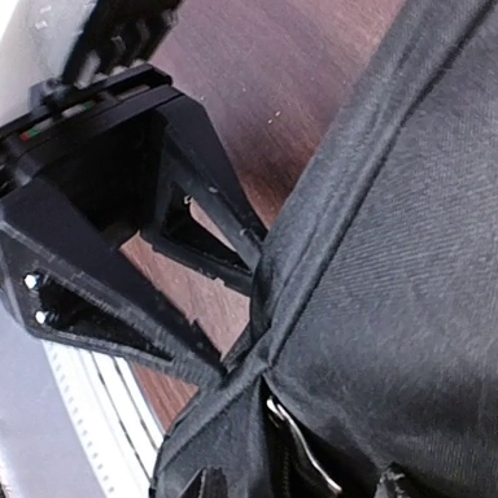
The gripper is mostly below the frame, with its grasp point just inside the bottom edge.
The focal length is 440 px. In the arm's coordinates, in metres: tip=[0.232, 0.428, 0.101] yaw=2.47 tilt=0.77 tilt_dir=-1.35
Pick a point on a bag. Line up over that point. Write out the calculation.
Bag: at (463, 381)
Spot straight below the gripper: (340, 462)
Offset right in the picture ≈ 0.032 m
Offset up in the picture ≈ 0.027 m
Picture right, in the arm's axes = (cos(yaw), sin(yaw)) = (cos(2.47), sin(2.47)) = (-0.783, 0.622)
Picture up, in the arm's axes = (-sin(yaw), cos(yaw)) = (-0.622, -0.783)
Move = offset right * picture right + offset up * picture up = 0.032 * (-0.783, 0.622) + 0.027 * (-0.622, -0.783) = (-0.042, -0.001) m
Goal = tip + move = (0.232, 0.428) + (-0.042, -0.001) = (0.190, 0.427) m
Distance to move = sqrt((-0.042)^2 + (-0.001)^2) = 0.042 m
Lined up already (within 0.02 m)? 0.042 >= 0.02, so no
